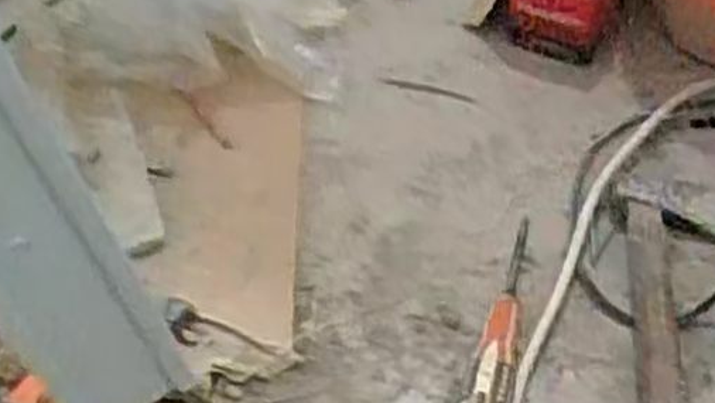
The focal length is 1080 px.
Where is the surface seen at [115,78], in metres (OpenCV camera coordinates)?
(-0.208, -0.106, 0.929)

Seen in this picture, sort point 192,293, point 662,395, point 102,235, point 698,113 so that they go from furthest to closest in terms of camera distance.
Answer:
point 698,113 → point 192,293 → point 662,395 → point 102,235

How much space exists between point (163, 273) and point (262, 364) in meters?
0.11

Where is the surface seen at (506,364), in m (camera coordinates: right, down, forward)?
(0.101, 0.110, 0.741)

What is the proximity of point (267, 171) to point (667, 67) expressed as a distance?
0.36 m

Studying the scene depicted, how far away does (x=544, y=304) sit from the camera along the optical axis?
2.670 ft

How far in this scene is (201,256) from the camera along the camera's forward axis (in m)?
0.85

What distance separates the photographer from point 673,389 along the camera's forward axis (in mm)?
737

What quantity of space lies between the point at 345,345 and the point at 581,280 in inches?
7.30

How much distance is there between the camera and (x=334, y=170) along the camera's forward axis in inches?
35.66

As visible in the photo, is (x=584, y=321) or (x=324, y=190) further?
(x=324, y=190)

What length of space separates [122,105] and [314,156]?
0.17 metres

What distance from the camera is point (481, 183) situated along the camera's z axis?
0.89 m

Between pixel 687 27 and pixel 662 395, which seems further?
pixel 687 27

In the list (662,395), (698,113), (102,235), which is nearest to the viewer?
(102,235)

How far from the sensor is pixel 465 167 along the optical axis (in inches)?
35.68

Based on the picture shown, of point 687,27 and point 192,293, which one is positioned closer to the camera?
point 192,293

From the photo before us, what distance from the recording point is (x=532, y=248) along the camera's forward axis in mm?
825

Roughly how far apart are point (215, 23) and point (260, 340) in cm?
31.1

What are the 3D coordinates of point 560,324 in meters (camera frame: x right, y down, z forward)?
(0.148, 0.089, 0.791)

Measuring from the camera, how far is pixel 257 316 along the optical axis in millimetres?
804

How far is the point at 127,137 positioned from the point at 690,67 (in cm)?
48.7

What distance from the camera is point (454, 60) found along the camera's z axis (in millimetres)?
964
